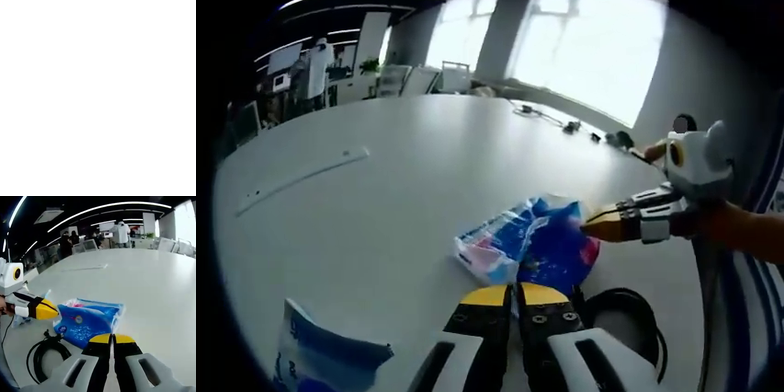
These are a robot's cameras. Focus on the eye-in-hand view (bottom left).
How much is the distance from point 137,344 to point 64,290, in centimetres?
28.1 centimetres
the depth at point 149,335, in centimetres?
11.6 centimetres
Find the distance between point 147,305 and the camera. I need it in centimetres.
16.8 centimetres
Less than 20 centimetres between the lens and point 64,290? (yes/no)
no
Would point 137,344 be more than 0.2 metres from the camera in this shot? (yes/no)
no
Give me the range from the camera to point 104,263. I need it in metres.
0.448 metres
